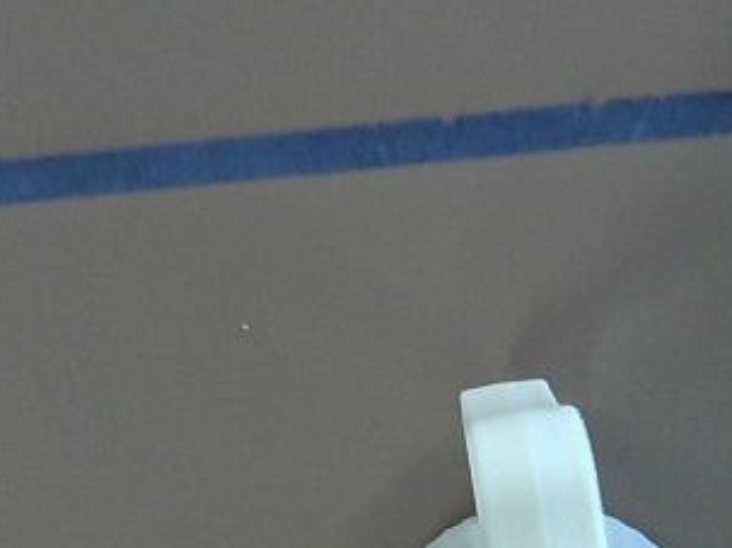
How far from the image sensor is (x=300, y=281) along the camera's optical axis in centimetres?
25.8

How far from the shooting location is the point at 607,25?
0.833 feet

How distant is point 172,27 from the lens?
260 mm

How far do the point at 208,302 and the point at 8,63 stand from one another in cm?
7.1

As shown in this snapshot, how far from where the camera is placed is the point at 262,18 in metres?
0.26

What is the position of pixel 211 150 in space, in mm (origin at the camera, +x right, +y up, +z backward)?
(-35, 28, -259)

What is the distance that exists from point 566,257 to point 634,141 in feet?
0.10

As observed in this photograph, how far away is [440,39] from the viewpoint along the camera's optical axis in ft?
0.84

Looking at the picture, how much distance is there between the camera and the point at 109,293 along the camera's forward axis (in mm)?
261

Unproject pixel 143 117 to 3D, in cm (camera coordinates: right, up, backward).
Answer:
(-5.0, 3.5, -26.0)

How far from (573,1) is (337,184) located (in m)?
0.07

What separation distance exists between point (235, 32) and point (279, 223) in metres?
0.04

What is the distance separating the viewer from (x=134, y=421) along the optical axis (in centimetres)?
26.0

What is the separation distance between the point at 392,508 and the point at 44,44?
13.2 cm

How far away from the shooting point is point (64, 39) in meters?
0.26

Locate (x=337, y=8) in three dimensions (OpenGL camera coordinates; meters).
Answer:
(-0.006, 0.060, -0.258)

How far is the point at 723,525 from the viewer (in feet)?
0.83

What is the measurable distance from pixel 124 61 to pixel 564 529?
15.0cm
